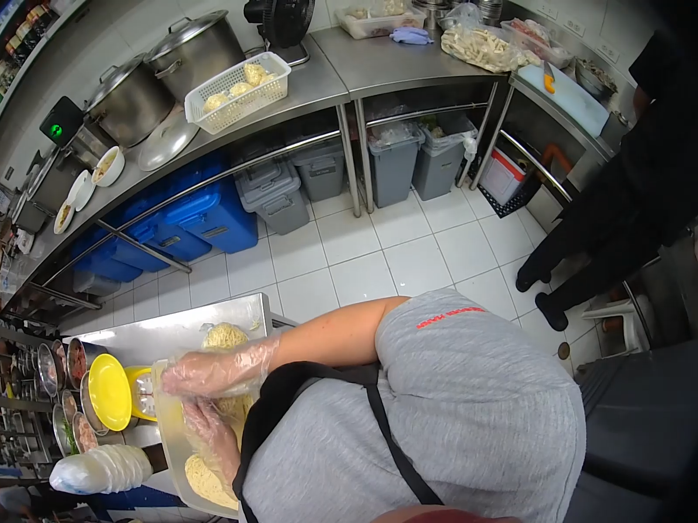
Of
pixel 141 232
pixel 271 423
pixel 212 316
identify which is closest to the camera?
pixel 271 423

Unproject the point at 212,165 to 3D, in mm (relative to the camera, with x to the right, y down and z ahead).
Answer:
(-609, -440, 1039)

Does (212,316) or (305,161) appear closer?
(212,316)

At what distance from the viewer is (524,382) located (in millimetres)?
109

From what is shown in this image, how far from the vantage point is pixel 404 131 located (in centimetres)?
105.0

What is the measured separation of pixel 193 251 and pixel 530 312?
1998mm

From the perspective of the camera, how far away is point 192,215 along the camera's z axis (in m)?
1.020

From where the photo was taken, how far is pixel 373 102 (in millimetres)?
1098

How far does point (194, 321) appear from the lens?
1.750 feet

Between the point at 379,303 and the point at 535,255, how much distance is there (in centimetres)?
126.1

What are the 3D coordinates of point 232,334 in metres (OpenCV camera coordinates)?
(-0.223, 0.142, 0.471)

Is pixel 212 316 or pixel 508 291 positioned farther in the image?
pixel 508 291

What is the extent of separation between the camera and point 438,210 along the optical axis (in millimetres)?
1474

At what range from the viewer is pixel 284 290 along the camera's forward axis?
4.684 ft

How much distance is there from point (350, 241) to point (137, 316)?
1618 millimetres

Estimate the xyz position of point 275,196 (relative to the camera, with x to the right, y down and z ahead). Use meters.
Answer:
(-0.315, -0.285, 1.113)

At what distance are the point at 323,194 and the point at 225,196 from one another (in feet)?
1.935

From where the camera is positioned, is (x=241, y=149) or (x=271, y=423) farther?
(x=241, y=149)

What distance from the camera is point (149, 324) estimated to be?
0.540 metres

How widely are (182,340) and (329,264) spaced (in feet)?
3.244

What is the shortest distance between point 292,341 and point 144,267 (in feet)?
6.023

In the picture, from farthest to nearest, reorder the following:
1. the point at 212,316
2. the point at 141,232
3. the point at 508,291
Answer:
1. the point at 508,291
2. the point at 141,232
3. the point at 212,316

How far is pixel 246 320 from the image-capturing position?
1.694ft
